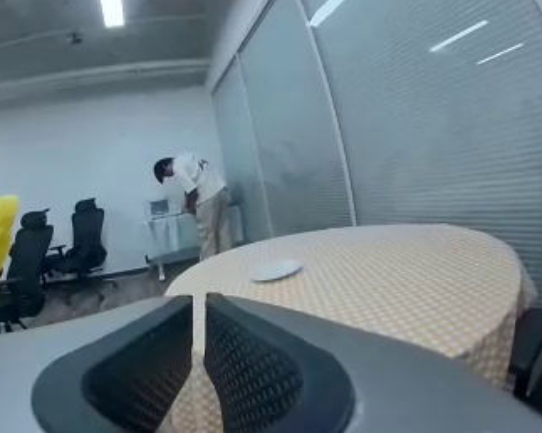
(1) Say how much deeper the spot at pixel (230,133) sits than the plate at (277,269).
Solution: 201 cm
(2) Along the viewing direction, how far away is the spot at pixel (317,121)?
Solution: 155 cm
(3) what is distance of the spot at pixel (232,234) to the camera
Solution: 301 cm
(4) Need to know the nearer one: the spot at pixel (343,166) or the spot at pixel (44,313).
Solution: The spot at pixel (343,166)
(5) Judge whether the spot at pixel (4,125) lies more than 82 cm away from the camera. Return a boolean.
Solution: True
(6) Depth of the spot at pixel (83,217) from the viewer?
Solution: 245 cm
(7) Distance between the plate at (277,269) and the spot at pixel (83,217) please
Solution: 274 cm
